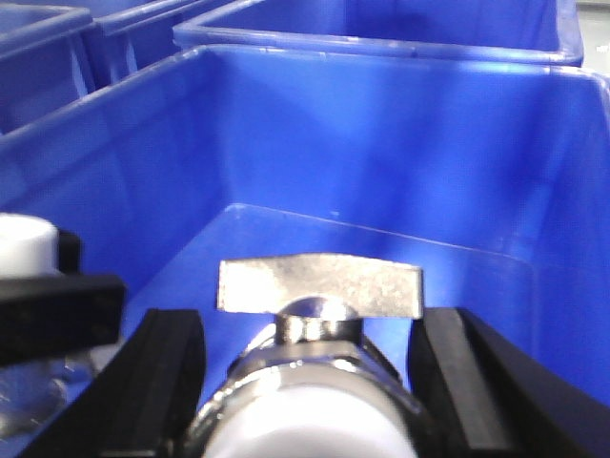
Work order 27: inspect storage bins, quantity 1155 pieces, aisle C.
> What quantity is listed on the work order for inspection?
1155 pieces
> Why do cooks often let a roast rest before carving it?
Resting helps the meat hold on to its juices when it is cut.
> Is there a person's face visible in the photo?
No, there isn't.
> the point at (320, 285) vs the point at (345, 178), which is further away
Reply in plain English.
My answer is the point at (345, 178).
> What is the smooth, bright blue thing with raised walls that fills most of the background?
It looks like a blue plastic bin.
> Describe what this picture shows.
A shiny metal object with a flat bar across its top is seen close up between dark gripper parts, with blue bin-like walls behind it.
